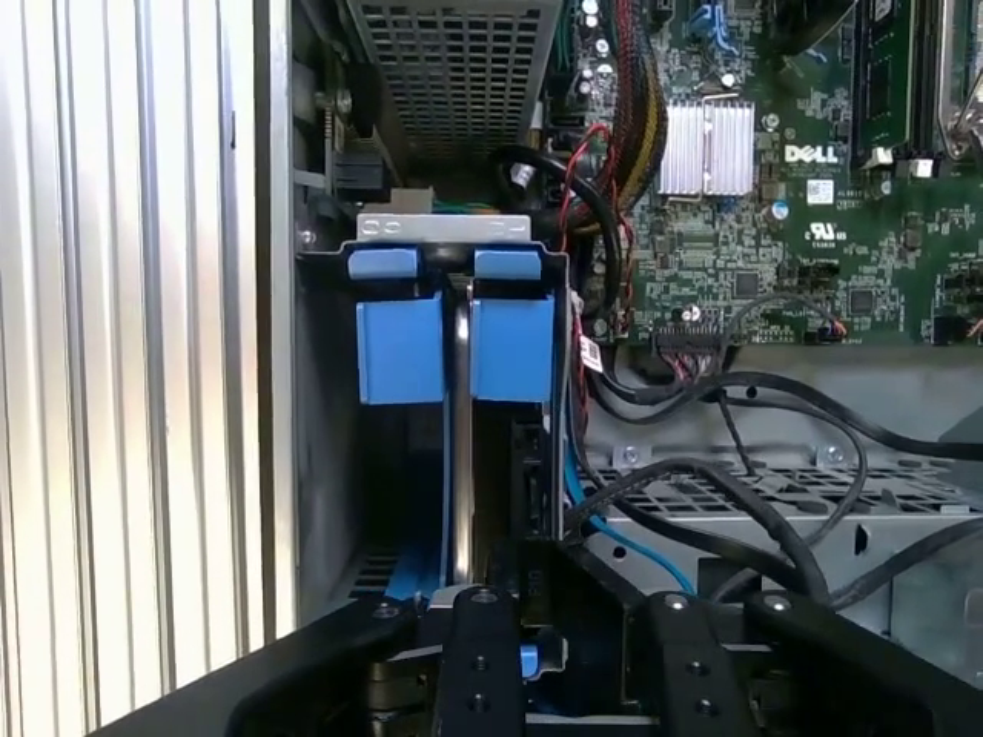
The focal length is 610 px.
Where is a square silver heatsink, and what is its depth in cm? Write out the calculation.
Pixel: (708, 160)
Edge pixels: (707, 100), (707, 194)
Apparent size = 194 - 100 = 94 px
True size ≈ 4.3 cm
Depth = focal length * true size / apparent size = 610 * 4.3 / 94 = 27.9 cm
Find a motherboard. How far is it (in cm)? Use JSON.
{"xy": [851, 214], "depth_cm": 29.5}
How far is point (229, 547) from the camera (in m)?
0.31
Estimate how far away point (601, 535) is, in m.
0.21
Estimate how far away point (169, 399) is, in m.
0.31
